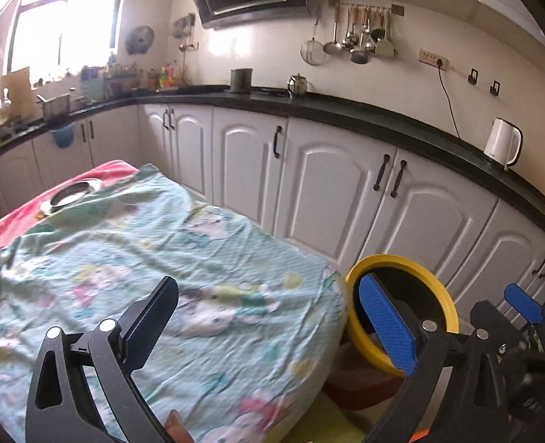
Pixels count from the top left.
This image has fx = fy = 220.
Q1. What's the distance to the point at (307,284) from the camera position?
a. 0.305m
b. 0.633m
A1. a.

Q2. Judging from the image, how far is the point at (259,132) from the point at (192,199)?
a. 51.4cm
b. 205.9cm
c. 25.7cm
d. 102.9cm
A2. a.

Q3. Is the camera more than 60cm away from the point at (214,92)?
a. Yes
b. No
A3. a.

